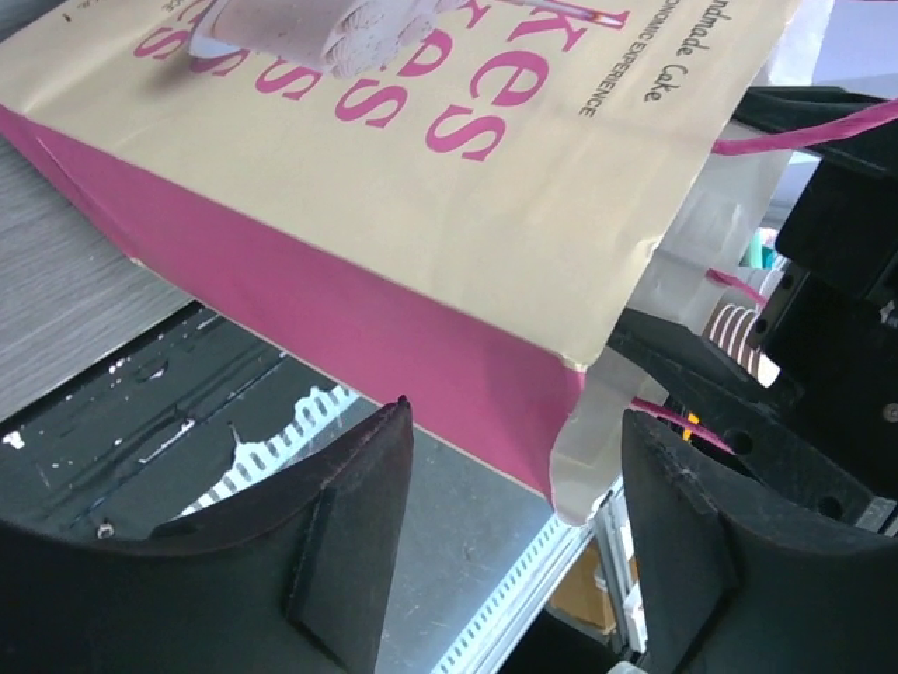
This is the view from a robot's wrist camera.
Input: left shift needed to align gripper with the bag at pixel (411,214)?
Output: yes
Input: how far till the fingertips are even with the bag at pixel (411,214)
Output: ~5.1 cm
